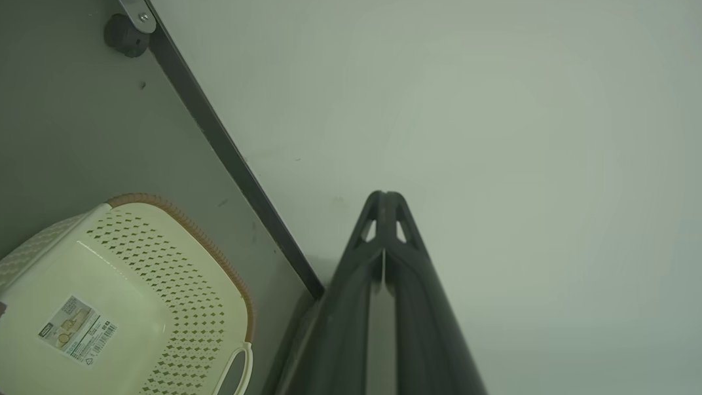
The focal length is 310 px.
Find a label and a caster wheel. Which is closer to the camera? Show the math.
Label: at (76, 331), depth ≈ 38.8 cm
Caster wheel: at (126, 39), depth ≈ 47.7 cm
Compare the depths: 38.8 < 47.7
Answer: label
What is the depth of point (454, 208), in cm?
69.8
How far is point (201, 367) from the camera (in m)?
0.46
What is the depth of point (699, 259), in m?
0.68
